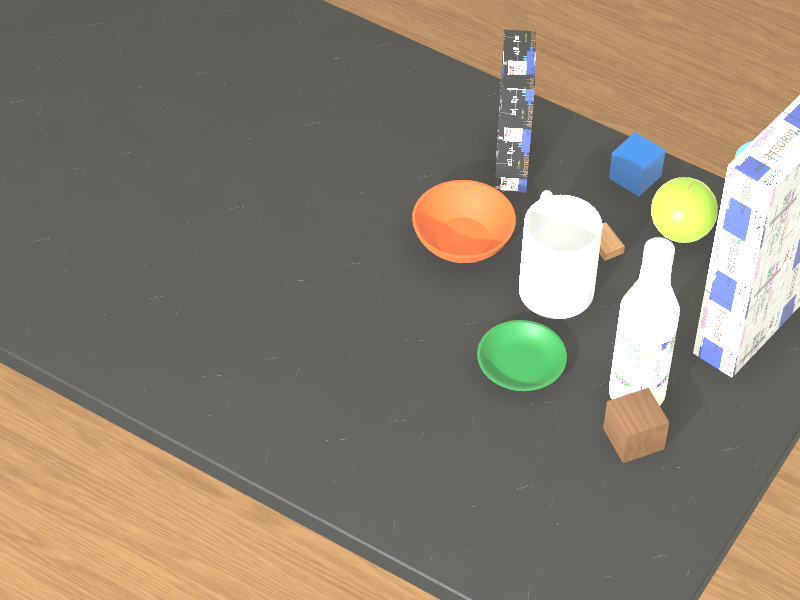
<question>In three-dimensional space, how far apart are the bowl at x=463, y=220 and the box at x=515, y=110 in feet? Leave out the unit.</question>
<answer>0.5</answer>
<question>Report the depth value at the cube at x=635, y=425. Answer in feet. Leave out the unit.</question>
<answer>7.4</answer>
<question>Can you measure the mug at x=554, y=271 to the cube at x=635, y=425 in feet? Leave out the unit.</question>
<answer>0.6</answer>
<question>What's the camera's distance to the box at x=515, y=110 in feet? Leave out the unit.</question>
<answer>7.9</answer>
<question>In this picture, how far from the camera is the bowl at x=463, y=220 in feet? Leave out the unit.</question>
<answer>8.1</answer>
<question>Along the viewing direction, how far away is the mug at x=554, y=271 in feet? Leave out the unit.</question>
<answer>7.7</answer>
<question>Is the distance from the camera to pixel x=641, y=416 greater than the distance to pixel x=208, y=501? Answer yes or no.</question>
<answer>No</answer>
